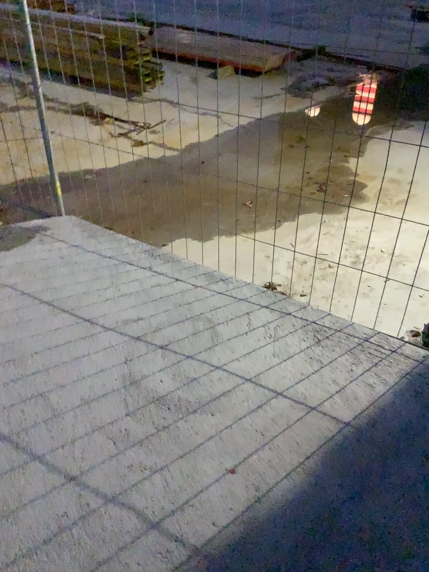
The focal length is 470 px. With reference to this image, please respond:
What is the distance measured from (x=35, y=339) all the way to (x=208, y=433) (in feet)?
3.05

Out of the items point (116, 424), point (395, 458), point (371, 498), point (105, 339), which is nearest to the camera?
point (371, 498)

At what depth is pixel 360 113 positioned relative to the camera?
1.74 m

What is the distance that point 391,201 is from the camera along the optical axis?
3615 mm

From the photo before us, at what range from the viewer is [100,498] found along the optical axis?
147 cm

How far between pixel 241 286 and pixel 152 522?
1.21m

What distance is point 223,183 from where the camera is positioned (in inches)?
158

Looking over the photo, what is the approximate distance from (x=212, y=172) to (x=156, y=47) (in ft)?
7.04

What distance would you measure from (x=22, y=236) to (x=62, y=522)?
1.98 meters

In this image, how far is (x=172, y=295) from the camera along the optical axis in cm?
233

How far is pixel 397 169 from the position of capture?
4117mm

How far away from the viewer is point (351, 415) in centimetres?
168

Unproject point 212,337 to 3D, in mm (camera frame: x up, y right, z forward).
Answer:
(-249, -6, 2053)

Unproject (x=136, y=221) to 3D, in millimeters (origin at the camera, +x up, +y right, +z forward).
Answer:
(430, -567, 3480)

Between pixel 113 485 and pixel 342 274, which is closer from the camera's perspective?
pixel 113 485

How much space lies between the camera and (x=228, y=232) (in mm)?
3314

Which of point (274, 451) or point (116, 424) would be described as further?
point (116, 424)

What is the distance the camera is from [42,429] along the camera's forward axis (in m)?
1.69

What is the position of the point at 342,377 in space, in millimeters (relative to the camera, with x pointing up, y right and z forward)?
(-378, 495, 1831)

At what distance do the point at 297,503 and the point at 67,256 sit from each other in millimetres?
1834

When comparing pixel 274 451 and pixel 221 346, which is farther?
pixel 221 346

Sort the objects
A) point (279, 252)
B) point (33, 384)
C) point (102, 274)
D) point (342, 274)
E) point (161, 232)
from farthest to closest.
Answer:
1. point (161, 232)
2. point (279, 252)
3. point (342, 274)
4. point (102, 274)
5. point (33, 384)

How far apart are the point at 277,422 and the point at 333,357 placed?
0.41 m
